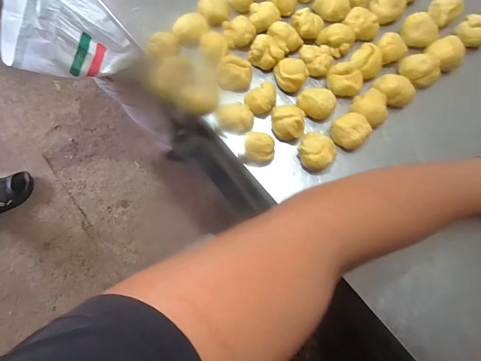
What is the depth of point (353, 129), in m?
0.376
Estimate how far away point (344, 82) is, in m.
0.396
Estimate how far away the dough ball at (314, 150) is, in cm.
37.9
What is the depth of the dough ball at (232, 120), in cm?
39.8
